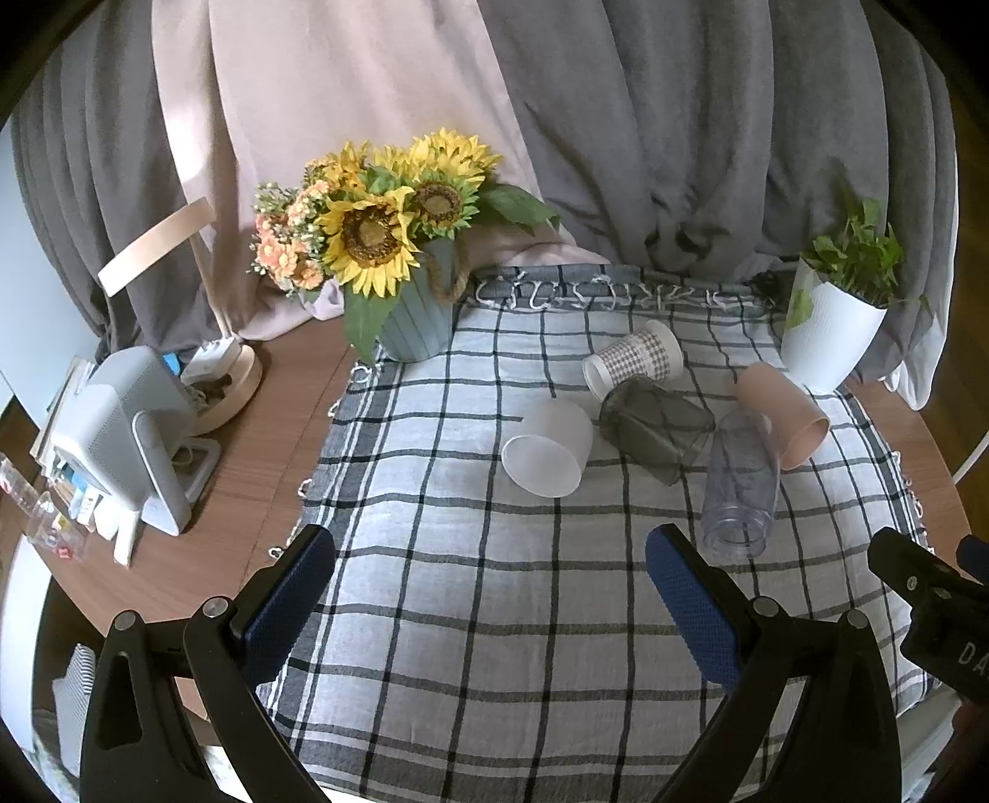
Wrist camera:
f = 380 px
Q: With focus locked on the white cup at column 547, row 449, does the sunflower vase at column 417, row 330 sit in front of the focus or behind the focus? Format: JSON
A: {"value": "behind the focus"}
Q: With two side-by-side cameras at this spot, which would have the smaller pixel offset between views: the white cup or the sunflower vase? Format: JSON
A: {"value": "the sunflower vase"}
